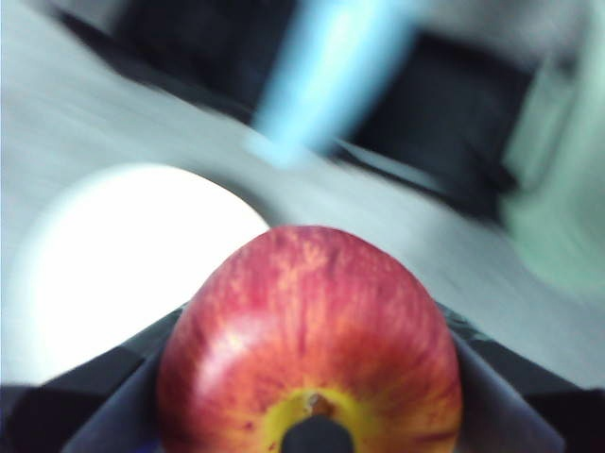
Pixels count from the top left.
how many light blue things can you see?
there is one light blue thing.
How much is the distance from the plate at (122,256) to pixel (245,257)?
Approximately 0.272 m.
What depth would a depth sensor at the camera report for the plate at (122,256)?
The camera is 0.329 m from the plate at (122,256).
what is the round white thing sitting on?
the round white thing is on a grey surface.
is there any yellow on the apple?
yes, around the stem
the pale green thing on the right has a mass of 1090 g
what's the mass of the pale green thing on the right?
1090 g
